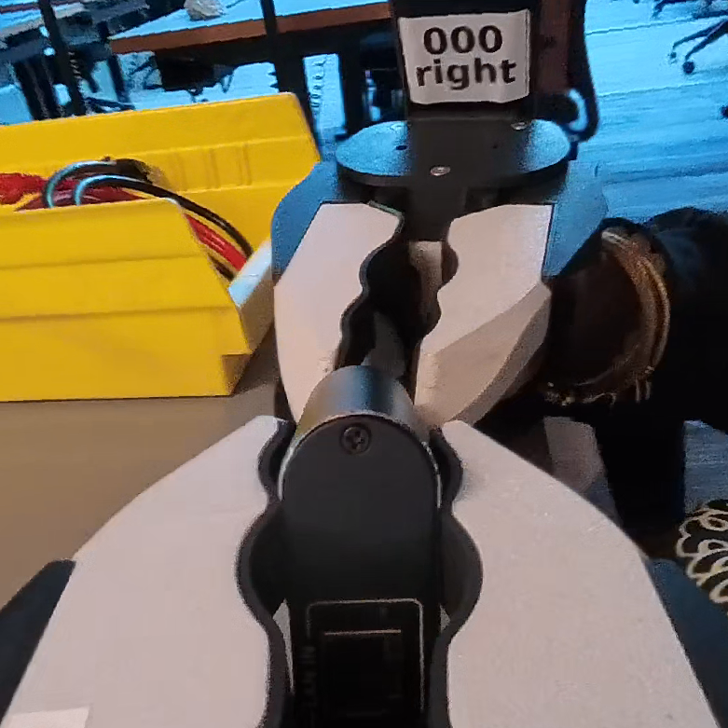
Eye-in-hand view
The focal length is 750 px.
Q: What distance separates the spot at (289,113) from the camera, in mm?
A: 497mm
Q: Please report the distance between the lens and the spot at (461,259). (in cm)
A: 19.5cm
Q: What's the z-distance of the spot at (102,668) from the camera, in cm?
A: 7.4cm
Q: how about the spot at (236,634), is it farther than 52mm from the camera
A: yes
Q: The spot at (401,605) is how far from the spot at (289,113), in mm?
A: 440mm
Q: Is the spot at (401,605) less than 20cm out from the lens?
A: yes
